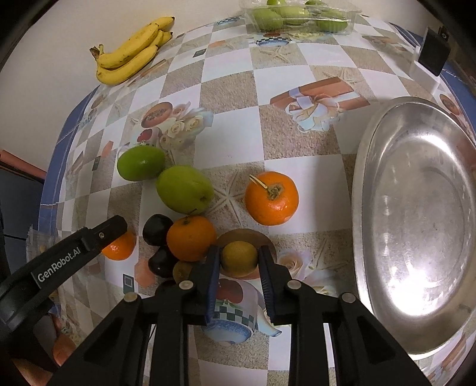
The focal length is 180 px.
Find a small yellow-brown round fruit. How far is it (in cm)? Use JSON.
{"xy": [238, 255], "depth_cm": 11.5}
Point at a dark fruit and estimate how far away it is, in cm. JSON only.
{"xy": [157, 225], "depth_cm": 14.1}
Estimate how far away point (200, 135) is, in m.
0.173
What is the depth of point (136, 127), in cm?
21.2
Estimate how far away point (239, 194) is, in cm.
15.0
